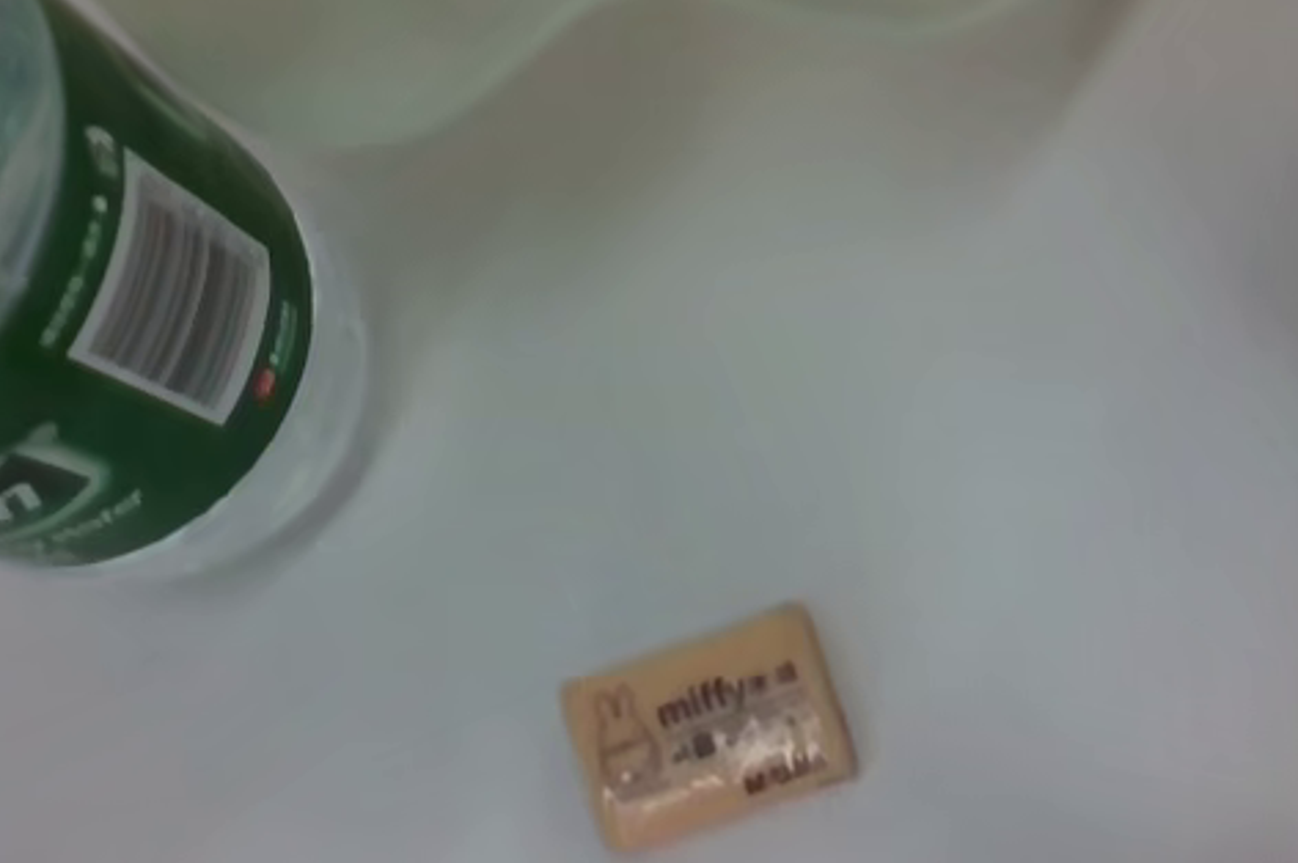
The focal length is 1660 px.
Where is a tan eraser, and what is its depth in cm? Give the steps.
Location: (708, 726)
Endpoints: (586, 776), (834, 686)
Size in pixels = √((834 - 586)² + (776 - 686)²) = 264 px
Physical size ≈ 3.2 cm
Distance from the camera = focal length × physical size / size in pixels = 1660 × 3.2 / 264 = 20.1 cm
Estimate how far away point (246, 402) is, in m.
0.184
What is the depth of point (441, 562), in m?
0.218
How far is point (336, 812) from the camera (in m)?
0.214
